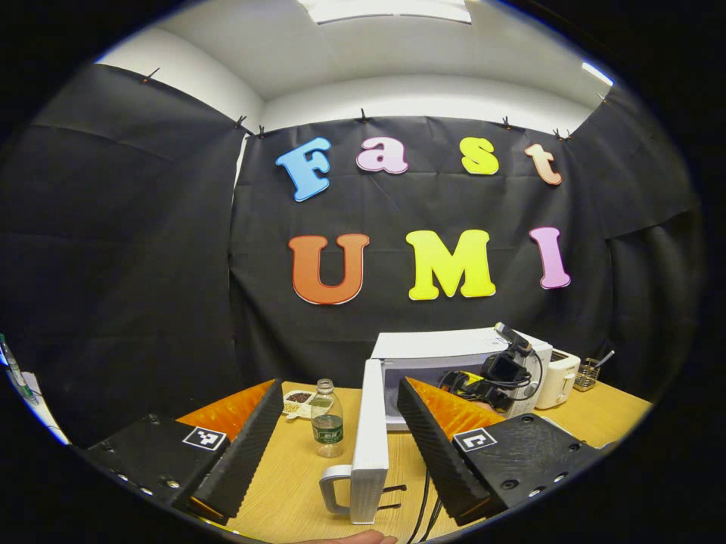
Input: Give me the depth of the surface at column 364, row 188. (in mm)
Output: 972 millimetres
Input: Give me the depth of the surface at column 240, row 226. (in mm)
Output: 965 millimetres
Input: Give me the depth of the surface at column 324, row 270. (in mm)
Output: 925 millimetres
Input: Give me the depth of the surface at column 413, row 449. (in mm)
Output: 375 millimetres
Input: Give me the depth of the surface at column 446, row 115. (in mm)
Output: 985 millimetres
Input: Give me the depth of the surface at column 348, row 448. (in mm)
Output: 389 millimetres
